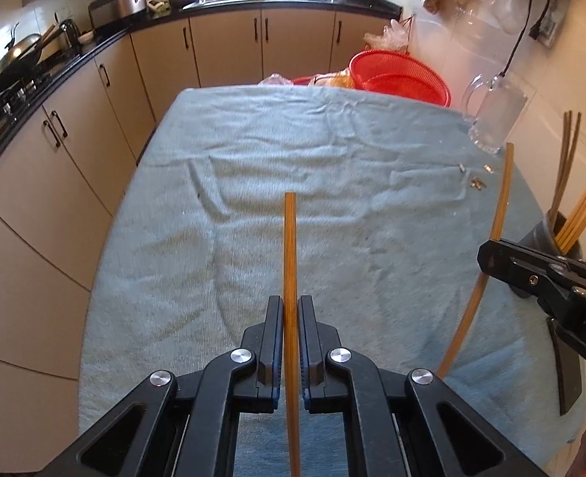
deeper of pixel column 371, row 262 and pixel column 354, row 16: pixel column 354, row 16
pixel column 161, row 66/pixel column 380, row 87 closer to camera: pixel column 380, row 87
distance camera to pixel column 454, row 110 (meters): 0.470
